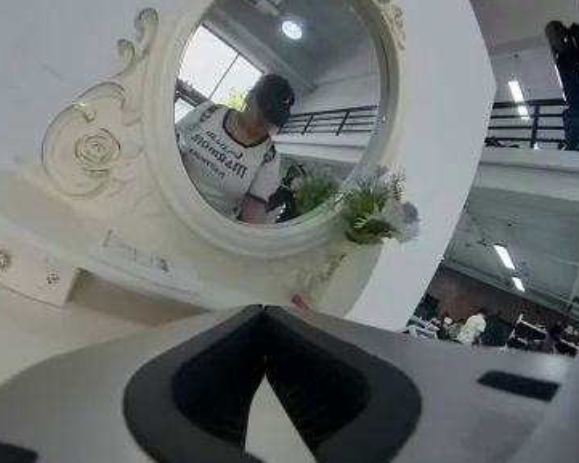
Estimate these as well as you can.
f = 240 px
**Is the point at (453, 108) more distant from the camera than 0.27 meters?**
yes

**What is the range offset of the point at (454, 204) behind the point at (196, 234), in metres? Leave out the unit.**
0.408

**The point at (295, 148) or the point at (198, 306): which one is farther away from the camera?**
point at (295, 148)

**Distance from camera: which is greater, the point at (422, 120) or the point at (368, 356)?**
point at (422, 120)

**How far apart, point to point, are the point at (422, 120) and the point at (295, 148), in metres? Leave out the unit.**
0.381

